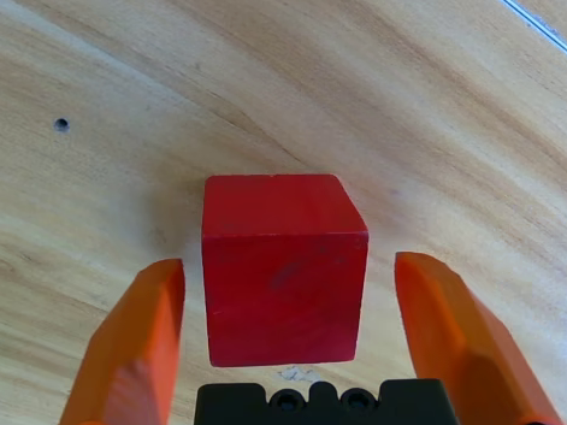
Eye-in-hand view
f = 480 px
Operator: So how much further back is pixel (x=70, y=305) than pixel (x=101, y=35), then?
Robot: 0.032m
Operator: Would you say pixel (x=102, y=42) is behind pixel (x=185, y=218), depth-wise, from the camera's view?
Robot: no
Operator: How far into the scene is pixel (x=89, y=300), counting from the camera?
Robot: 0.158m
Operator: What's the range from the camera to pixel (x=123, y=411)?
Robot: 0.087m
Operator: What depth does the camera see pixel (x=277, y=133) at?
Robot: 0.143m
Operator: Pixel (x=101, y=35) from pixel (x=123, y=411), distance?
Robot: 0.095m
